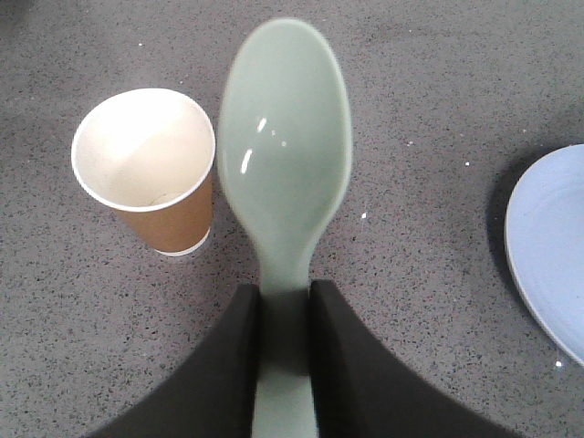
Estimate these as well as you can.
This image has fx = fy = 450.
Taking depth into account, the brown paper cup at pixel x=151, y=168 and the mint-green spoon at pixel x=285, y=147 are 0.231 meters apart.
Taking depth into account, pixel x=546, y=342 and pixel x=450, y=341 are 0.079 meters apart.
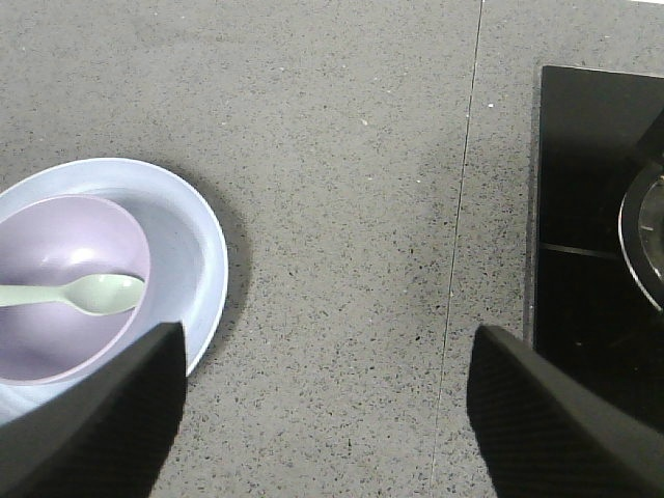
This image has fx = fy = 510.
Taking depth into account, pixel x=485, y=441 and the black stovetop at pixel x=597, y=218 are 0.347 meters apart.
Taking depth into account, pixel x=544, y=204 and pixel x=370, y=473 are 0.244 meters apart.
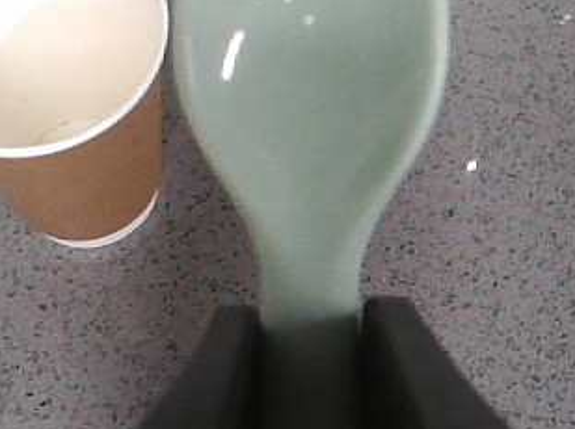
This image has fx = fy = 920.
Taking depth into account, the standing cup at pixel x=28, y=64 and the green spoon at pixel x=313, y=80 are 0.228 meters apart.
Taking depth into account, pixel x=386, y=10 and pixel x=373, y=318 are 0.048 meters apart.
